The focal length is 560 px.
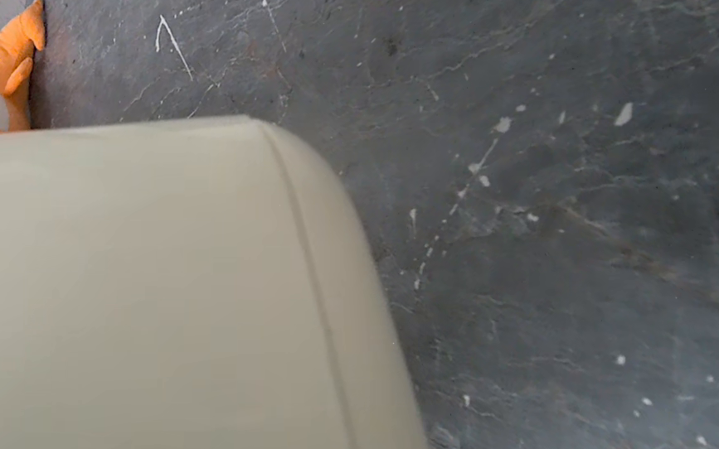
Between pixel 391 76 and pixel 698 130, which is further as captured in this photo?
pixel 391 76

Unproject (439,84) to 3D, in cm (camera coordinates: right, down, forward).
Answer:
(2.9, -5.4, 24.1)

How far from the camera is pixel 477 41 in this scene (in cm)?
23.1

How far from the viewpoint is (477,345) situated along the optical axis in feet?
0.757

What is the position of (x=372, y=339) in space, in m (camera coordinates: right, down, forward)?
(0.001, 0.014, 0.077)

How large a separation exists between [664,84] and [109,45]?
39.3 cm

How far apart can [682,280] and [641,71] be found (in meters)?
0.060

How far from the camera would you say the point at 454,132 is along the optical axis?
23.6cm

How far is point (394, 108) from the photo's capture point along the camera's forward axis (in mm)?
254

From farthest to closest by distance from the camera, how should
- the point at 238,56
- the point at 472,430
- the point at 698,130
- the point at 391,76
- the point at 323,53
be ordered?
1. the point at 238,56
2. the point at 323,53
3. the point at 391,76
4. the point at 472,430
5. the point at 698,130

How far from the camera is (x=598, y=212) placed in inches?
8.14

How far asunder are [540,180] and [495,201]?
0.056ft

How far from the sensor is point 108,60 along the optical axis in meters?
0.434

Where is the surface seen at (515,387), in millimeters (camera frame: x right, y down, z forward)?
(51, 53, 222)

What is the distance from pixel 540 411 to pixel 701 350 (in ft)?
0.165

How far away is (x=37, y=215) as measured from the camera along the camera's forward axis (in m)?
0.068

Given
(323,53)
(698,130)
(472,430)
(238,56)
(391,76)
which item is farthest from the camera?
(238,56)

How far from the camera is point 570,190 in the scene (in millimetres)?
211

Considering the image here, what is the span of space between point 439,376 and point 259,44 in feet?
0.616

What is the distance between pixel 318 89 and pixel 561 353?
150mm

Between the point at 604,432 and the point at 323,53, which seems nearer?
the point at 604,432

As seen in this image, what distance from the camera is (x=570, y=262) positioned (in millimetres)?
212
